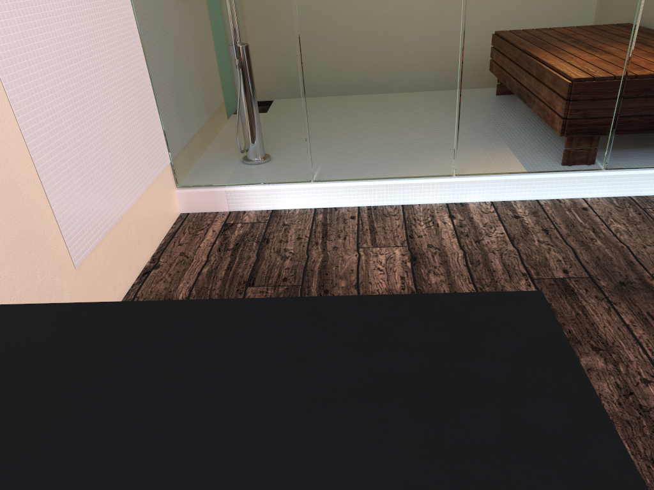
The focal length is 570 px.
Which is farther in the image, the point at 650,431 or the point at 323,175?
the point at 323,175

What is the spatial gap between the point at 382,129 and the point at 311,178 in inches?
17.3

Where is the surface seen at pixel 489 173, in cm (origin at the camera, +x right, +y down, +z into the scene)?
(77, -45, 267)

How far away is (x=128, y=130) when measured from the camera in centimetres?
226

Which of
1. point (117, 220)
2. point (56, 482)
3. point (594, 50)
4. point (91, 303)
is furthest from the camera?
point (594, 50)

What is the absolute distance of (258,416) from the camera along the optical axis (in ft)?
1.48

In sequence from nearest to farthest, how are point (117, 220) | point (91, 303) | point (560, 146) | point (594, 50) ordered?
point (91, 303)
point (117, 220)
point (594, 50)
point (560, 146)

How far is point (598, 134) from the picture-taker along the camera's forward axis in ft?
8.37

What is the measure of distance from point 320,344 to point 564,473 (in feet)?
0.75

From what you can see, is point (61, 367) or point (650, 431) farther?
point (650, 431)

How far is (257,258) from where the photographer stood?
237 centimetres

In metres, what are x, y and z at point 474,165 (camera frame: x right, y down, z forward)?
(0.69, -0.48, 2.66)

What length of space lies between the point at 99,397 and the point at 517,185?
8.21 ft

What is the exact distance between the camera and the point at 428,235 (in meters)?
2.45

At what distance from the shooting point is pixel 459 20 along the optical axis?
233 centimetres

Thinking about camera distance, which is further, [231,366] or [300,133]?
[300,133]

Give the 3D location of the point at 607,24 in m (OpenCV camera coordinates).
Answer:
(1.14, -0.99, 2.31)

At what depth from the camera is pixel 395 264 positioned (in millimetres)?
2246

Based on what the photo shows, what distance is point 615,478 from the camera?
379 mm

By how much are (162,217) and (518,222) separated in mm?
1606

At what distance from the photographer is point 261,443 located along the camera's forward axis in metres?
0.43

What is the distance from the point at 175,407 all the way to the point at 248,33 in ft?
7.34

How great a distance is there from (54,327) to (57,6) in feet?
5.24
